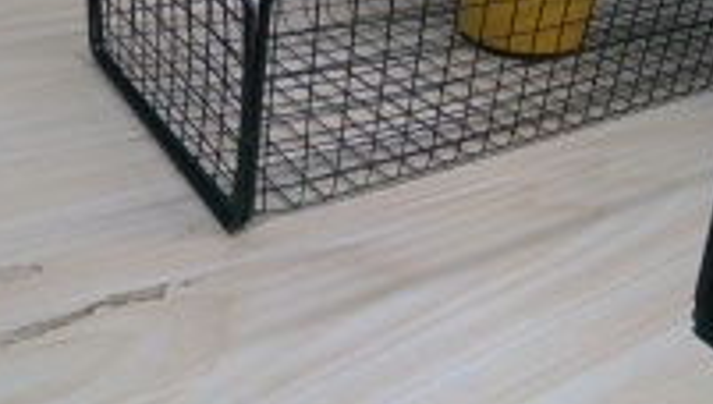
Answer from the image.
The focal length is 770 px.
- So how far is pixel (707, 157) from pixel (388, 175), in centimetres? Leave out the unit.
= 13
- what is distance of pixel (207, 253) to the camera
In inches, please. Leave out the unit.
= 9
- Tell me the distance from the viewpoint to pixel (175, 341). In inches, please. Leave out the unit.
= 8
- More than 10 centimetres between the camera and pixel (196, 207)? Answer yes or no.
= yes
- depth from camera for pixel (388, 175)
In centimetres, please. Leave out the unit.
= 28
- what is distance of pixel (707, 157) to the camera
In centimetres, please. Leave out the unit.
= 32
